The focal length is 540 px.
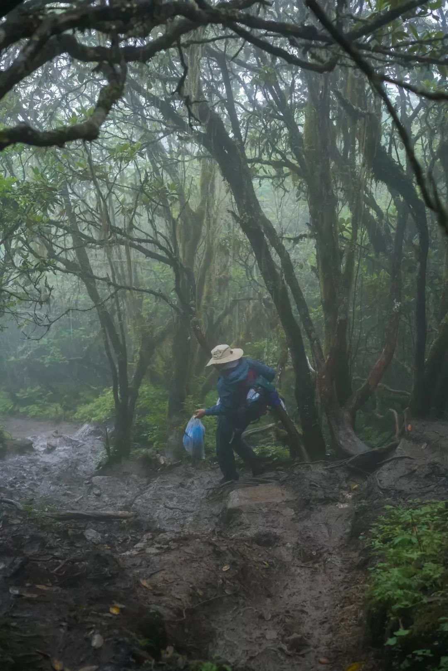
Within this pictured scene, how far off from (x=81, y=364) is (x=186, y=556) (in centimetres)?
1072

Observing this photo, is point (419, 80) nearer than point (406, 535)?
No

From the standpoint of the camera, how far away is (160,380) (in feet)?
40.2

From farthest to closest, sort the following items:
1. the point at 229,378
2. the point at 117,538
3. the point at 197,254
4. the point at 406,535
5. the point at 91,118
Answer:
the point at 197,254, the point at 229,378, the point at 117,538, the point at 406,535, the point at 91,118

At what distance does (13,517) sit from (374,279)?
23.3 ft

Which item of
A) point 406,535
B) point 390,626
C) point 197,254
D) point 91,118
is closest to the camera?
point 91,118

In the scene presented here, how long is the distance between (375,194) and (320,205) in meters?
3.70

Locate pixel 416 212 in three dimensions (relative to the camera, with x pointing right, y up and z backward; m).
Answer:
(2.66, 1.70, -7.54)

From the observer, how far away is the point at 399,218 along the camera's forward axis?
855 cm

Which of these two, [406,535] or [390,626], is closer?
[390,626]

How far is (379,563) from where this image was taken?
4402mm

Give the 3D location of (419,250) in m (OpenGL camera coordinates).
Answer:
(2.59, 1.13, -7.20)

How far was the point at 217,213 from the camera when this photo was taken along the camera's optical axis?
423 inches

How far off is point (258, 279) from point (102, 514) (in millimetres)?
8144

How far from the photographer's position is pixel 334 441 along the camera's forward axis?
26.1 feet

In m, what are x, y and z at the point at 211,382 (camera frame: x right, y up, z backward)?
(-0.26, -0.97, -11.20)

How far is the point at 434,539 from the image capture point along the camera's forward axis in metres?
4.27

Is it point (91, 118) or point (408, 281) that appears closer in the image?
point (91, 118)

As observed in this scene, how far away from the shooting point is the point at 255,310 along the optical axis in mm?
11992

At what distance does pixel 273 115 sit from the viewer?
9000 mm

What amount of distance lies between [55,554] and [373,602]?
2839mm

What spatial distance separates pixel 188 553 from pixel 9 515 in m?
2.57

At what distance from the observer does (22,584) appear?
408 centimetres
